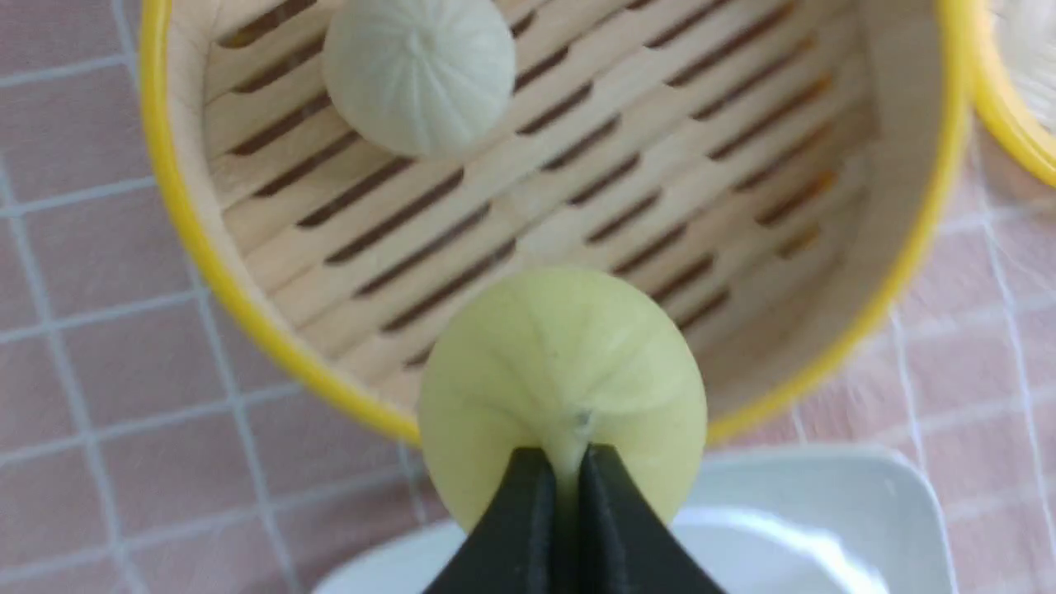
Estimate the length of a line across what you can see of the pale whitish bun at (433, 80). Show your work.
True size: about 5.3 cm
Edge pixels: (325, 80), (515, 80)
Size in pixels = 515 - 325 = 190 px
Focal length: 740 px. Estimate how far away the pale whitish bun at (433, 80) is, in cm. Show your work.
Depth = focal length * true size / size in pixels = 740 * 5.3 / 190 = 20.6 cm
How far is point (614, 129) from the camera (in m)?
0.23
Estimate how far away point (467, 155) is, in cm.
22.4
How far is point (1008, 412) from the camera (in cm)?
29.7
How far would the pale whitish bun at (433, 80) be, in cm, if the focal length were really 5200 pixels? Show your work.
Depth = focal length * true size / size in pixels = 5200 * 5.3 / 190 = 145.1 cm
